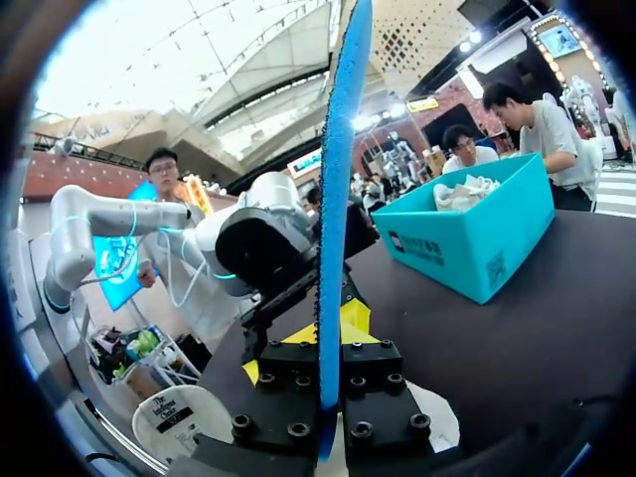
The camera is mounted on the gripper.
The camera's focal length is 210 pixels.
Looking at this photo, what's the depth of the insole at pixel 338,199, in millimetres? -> 55 millimetres
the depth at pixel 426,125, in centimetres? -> 510.6 centimetres
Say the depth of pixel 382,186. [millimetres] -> 4805 millimetres
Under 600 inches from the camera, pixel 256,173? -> yes
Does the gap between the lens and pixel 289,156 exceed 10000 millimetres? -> no
